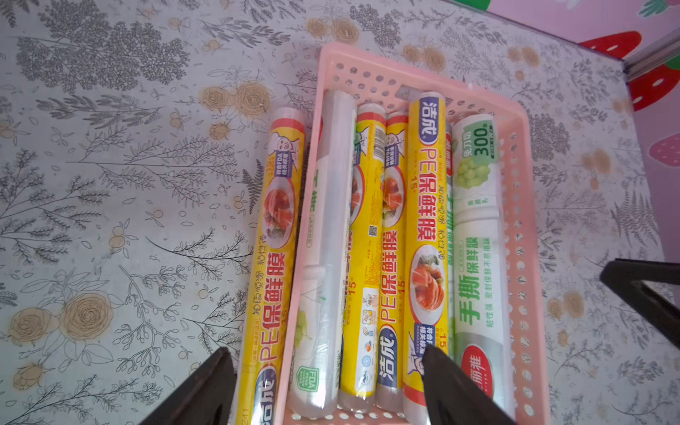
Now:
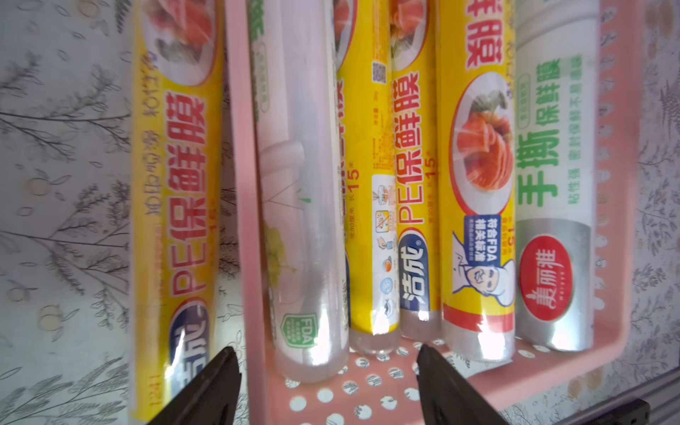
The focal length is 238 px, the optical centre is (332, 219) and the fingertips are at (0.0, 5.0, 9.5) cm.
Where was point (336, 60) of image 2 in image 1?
[350, 221]
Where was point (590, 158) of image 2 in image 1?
[498, 299]
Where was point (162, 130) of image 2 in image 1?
[264, 271]
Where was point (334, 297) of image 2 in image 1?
[331, 361]
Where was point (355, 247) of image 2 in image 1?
[348, 330]
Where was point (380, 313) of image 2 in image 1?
[360, 380]
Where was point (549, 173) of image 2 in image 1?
[474, 303]
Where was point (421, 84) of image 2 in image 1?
[398, 237]
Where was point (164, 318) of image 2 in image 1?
[254, 374]
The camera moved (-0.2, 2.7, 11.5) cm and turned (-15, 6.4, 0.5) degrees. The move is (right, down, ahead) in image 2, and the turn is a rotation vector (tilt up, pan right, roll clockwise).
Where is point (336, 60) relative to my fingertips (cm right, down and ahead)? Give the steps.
Same point in image 1: (350, 221)
Lens distortion: small, but non-square pixels can throw off triangulation
Depth by eye ≈ 13.9 cm
Right of the camera ≈ 0.2 cm
Down from the camera ≈ -8.8 cm
From the fingertips = (right, down, depth) − fingertips = (0.2, -8.8, 13.9) − (0.0, 5.0, 9.5) = (0.2, -13.8, 4.4) cm
Between the fingers? no
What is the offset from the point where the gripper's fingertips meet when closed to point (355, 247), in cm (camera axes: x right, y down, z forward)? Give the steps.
Same point in image 1: (348, 330)
Lens distortion: small, but non-square pixels can throw off triangulation
Depth by eye ≈ 14.5 cm
Right of the camera = (x − centre x) × depth ÷ focal length = (355 − 332) × 14.5 ÷ 238 = 1.4 cm
Down from the camera = (y − centre y) × depth ÷ focal length = (247 − 219) × 14.5 ÷ 238 = 1.7 cm
From the fingertips = (right, down, depth) − fingertips = (1.4, 1.7, 14.5) − (0.0, 5.0, 9.5) = (1.4, -3.3, 5.0) cm
Between the fingers? no
